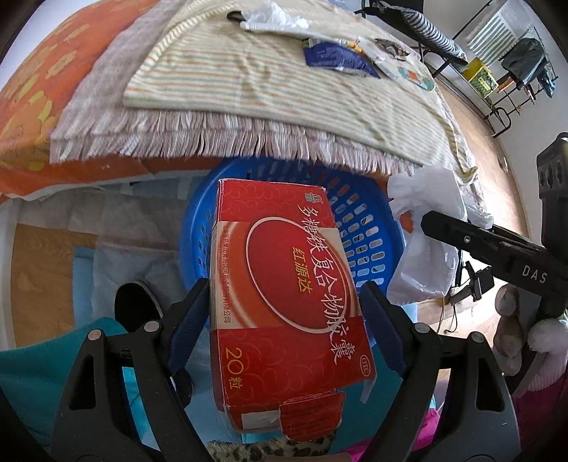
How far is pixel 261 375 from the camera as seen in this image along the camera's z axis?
77mm

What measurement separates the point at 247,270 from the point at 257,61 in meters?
0.210

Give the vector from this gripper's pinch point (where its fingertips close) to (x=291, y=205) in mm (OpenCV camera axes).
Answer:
(5, -47, 13)

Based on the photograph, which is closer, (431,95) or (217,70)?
(217,70)

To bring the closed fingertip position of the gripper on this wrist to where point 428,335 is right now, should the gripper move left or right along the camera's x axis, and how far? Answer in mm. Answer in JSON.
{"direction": "right", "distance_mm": 55}

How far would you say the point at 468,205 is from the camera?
0.449 ft

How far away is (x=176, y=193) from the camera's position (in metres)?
0.426

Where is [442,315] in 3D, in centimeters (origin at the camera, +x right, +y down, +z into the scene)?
(55.1, 31.6, 57.1)

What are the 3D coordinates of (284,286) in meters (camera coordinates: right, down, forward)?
(0.000, 0.031, 0.108)

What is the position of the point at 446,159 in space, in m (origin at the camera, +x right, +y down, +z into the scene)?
(0.248, -0.099, 0.258)

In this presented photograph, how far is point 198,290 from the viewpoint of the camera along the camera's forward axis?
9.7 centimetres

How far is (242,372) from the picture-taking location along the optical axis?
0.251ft

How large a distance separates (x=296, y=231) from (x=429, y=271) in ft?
0.377

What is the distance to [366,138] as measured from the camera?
0.196 m

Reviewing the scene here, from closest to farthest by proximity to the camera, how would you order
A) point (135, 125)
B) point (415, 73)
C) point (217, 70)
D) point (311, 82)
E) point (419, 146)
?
1. point (135, 125)
2. point (217, 70)
3. point (311, 82)
4. point (419, 146)
5. point (415, 73)

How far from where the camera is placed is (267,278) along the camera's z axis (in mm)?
108

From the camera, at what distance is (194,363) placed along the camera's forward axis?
342 mm

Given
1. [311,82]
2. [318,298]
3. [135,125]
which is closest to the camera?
[318,298]

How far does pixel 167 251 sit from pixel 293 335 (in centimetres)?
39.1

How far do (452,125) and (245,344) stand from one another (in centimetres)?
52.0

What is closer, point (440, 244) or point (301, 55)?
point (440, 244)

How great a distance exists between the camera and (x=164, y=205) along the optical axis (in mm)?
416

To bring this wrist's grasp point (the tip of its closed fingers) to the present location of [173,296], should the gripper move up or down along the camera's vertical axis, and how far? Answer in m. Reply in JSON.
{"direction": "down", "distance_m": 0.110}

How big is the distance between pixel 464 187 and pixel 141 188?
630 mm

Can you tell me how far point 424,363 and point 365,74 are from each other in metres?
0.295

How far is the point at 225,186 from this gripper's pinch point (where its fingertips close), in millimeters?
71

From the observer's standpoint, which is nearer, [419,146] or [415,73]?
[419,146]
